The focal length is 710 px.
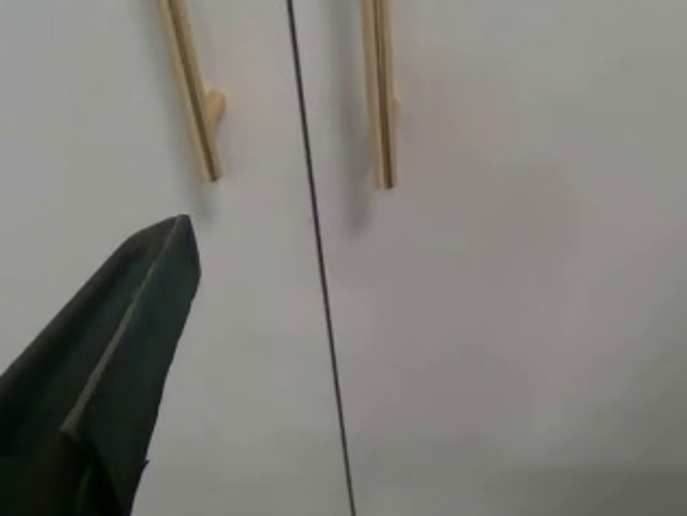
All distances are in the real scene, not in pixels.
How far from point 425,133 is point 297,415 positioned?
233 mm

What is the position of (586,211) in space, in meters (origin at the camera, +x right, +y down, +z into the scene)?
(0.122, -0.023, 0.342)

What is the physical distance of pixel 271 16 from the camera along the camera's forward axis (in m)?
0.30

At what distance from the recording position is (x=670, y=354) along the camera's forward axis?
39.9 cm

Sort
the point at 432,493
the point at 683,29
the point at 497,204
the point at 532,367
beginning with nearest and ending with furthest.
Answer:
the point at 683,29 → the point at 497,204 → the point at 532,367 → the point at 432,493

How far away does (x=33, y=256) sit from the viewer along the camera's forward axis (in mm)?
404

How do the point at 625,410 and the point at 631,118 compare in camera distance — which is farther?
the point at 625,410

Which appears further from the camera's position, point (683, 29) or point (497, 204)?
point (497, 204)

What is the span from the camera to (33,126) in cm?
34.9

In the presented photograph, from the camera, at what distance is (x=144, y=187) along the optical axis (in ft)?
1.20

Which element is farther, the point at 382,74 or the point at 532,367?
the point at 532,367

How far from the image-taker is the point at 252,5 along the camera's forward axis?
29.8 cm

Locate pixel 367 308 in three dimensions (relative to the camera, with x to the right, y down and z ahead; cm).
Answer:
(1.5, 3.0, 40.5)

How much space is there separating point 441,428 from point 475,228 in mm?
172

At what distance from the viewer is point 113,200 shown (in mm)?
373

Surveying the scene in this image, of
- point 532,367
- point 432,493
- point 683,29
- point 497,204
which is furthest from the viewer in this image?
point 432,493

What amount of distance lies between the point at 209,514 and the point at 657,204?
1.395 ft

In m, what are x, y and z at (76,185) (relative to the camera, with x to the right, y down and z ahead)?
(-0.134, -0.036, 0.369)

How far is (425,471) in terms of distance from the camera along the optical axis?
507 mm

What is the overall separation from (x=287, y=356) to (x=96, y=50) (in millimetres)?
207

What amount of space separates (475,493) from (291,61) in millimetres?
357

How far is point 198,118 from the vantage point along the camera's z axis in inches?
12.17

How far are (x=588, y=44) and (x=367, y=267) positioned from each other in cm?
16.3
